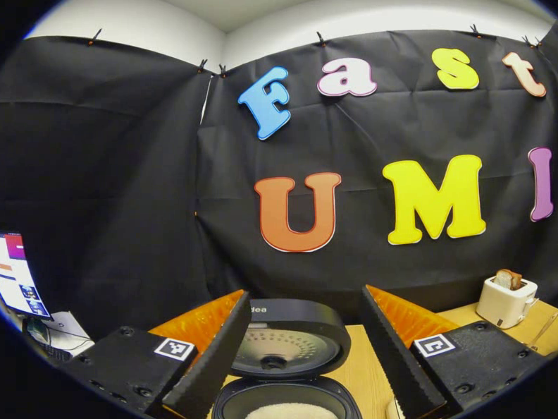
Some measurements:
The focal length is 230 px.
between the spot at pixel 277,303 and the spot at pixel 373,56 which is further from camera spot at pixel 373,56
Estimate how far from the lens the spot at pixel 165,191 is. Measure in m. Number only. 0.796
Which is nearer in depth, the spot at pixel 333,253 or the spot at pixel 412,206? spot at pixel 412,206
